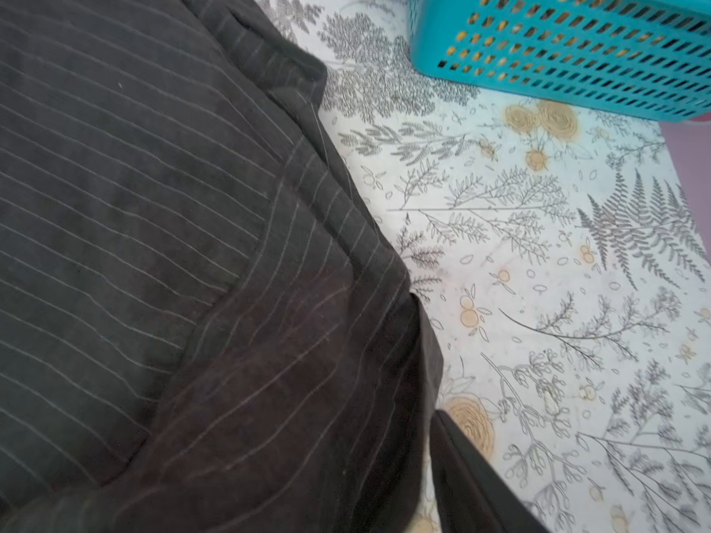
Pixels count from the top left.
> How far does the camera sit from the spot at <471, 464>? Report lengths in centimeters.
7.2 cm
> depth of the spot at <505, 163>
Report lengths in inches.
9.8 in
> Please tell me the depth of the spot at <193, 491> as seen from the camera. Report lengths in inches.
2.6 in
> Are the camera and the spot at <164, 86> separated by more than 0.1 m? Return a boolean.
True
